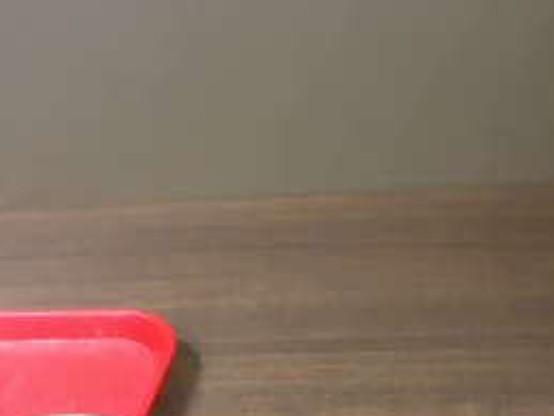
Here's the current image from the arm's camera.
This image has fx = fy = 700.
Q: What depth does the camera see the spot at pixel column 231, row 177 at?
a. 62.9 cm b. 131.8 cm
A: a
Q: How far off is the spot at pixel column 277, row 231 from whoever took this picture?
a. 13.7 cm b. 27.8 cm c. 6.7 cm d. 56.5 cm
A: d
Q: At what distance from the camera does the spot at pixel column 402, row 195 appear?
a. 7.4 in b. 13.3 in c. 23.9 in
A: c
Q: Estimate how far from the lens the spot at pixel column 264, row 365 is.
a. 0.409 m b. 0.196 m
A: a
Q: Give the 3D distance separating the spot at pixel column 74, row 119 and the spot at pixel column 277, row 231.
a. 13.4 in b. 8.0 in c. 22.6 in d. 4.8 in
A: b
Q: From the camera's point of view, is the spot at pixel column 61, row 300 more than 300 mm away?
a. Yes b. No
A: a
